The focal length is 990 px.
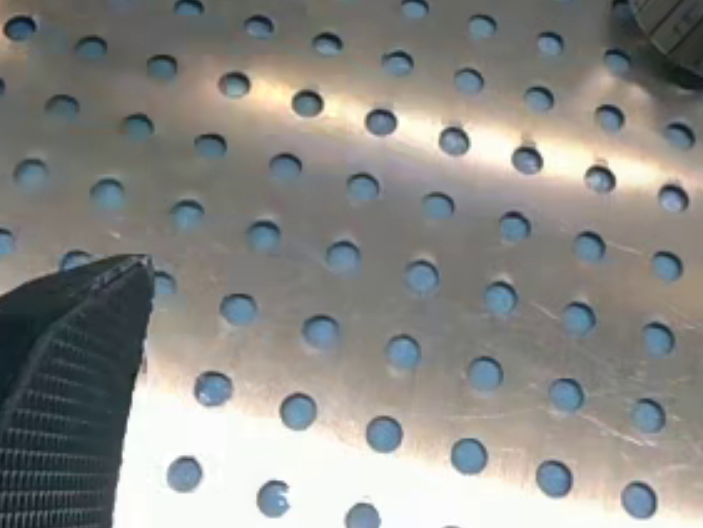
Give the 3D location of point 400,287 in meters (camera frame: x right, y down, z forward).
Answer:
(0.011, 0.005, 0.216)

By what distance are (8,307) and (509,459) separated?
13.9cm

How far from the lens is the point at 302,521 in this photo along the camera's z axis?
197 millimetres

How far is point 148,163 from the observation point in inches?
8.79

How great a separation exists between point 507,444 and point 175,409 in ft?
0.223

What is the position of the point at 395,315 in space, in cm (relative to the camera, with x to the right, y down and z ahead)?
(0.9, 1.1, 21.3)

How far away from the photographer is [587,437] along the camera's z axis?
0.683 feet

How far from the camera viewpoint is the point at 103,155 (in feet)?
0.732

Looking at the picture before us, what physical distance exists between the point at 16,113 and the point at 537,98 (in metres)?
0.125

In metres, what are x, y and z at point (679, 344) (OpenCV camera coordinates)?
(0.072, 0.018, 0.218)

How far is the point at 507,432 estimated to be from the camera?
0.207m

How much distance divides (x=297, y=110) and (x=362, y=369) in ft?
0.217

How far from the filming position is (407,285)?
21.8 cm

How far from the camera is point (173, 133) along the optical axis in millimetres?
227

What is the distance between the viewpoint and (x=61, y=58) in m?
0.232

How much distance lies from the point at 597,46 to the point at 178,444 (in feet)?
0.471

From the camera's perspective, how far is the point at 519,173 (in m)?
0.231
